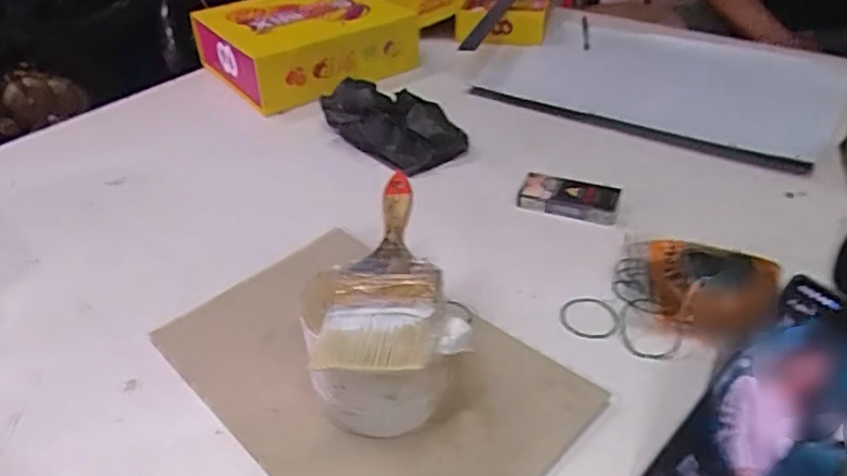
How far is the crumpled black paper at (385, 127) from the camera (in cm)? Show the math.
Opposite edges: (330, 94), (458, 157)
True span ≈ 17.8 cm
Span in the image = √((458 − 330)² + (157 − 94)²) = 143 px
Focal length ≈ 630 px
Depth = focal length × true span / span in the image = 630 × 17.8 / 143 = 78.4 cm
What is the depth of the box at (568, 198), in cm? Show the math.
Opposite edges: (519, 189), (617, 208)
True span ≈ 10.4 cm
Span in the image = √((617 − 519)² + (208 − 189)²) = 100 px
Depth = focal length × true span / span in the image = 630 × 10.4 / 100 = 65.5 cm
